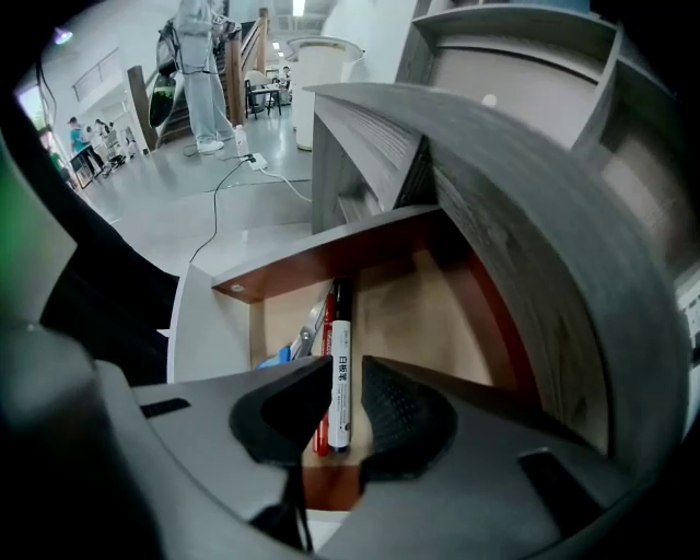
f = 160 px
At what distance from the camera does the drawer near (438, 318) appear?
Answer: Approximately 0.131 m.
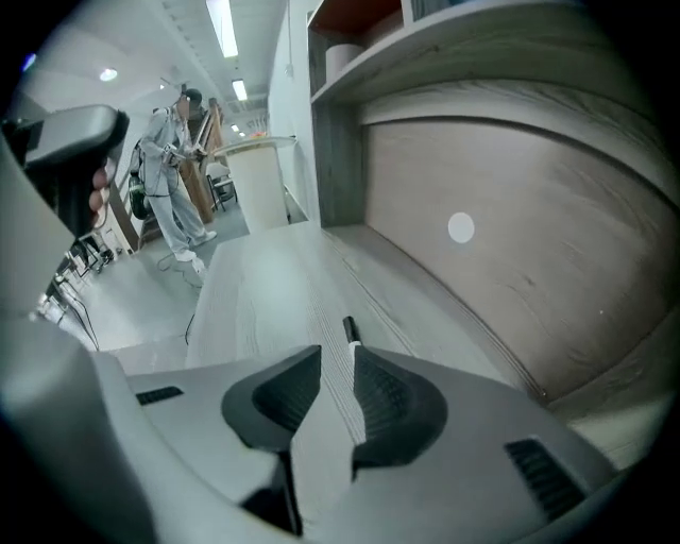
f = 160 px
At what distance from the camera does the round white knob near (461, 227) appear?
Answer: Approximately 0.216 m.
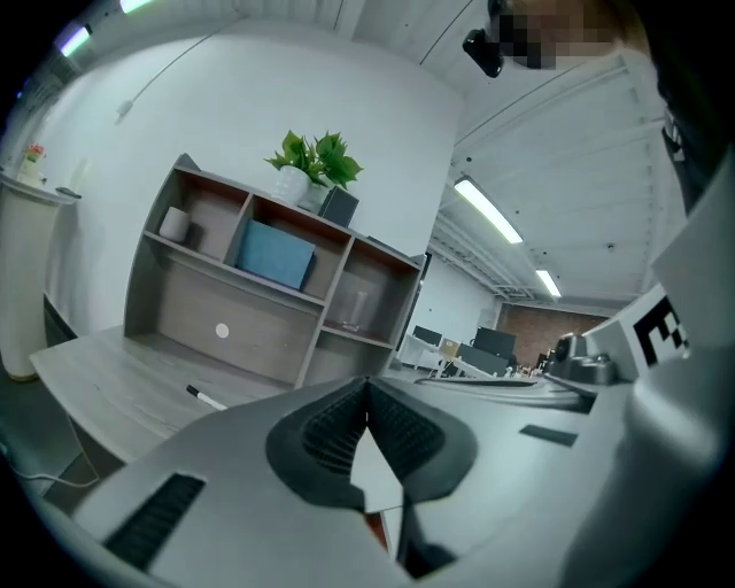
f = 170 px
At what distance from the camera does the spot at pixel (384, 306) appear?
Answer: Approximately 0.667 m.
